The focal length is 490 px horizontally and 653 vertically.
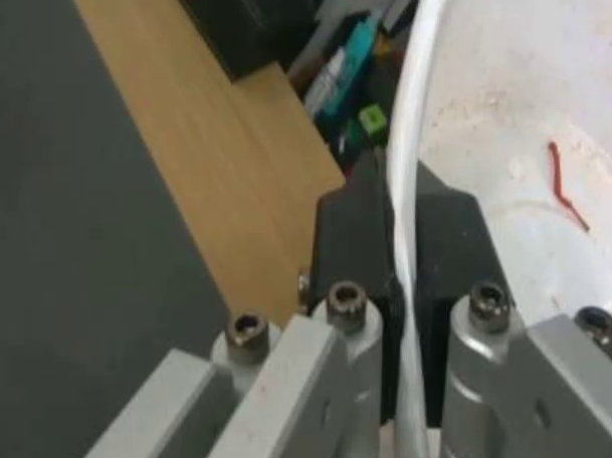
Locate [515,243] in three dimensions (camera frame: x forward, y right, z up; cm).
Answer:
(18.6, 8.2, -0.4)

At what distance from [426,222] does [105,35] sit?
571 mm

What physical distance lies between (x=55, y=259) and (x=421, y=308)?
44.1 cm

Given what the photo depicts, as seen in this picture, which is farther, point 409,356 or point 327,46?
point 327,46

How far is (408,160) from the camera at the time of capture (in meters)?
0.11

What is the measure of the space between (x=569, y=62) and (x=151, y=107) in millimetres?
492

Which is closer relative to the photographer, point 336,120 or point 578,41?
point 578,41

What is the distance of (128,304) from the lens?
1.577 ft

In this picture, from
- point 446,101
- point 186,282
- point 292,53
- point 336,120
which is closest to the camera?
point 446,101

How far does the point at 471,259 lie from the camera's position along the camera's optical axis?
9.7 centimetres

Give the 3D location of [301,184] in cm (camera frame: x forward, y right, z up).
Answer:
(66.8, -0.4, 4.6)

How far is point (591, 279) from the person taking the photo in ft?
0.62

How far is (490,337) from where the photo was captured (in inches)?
3.30

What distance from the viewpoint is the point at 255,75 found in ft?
2.29

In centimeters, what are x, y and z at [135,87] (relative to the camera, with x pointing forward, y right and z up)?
(57.9, -19.7, 12.4)

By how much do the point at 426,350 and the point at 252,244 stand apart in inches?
19.55

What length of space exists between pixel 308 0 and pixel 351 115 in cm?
44.5

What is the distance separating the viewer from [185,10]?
2.200 feet

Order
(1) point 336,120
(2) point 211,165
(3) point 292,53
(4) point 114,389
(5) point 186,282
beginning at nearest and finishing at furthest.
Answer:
(4) point 114,389, (5) point 186,282, (2) point 211,165, (3) point 292,53, (1) point 336,120

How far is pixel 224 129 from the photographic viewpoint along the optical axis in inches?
24.86

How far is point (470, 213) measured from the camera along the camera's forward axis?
10.8cm

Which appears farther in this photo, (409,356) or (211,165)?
(211,165)

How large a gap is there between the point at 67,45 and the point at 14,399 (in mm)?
293
